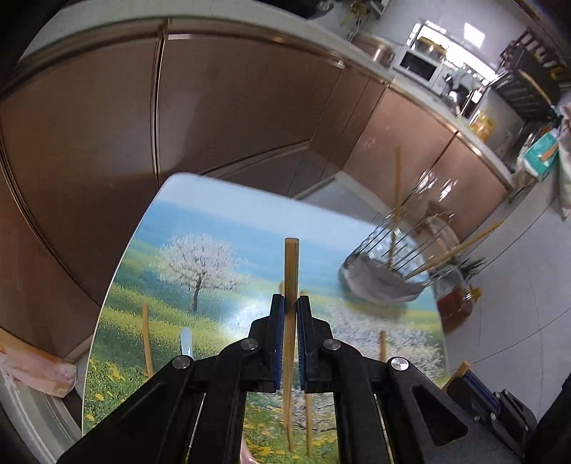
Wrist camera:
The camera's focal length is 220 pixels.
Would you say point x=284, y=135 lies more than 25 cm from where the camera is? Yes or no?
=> Yes.
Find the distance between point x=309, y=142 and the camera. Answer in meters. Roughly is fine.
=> 0.74 m, roughly.
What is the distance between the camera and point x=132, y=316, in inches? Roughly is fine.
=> Somewhere near 8 in.
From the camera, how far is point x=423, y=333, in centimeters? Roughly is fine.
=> Looks like 34 cm.
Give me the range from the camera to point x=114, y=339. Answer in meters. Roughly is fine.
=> 0.19 m, roughly.
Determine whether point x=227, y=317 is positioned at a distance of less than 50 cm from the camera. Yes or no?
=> Yes.
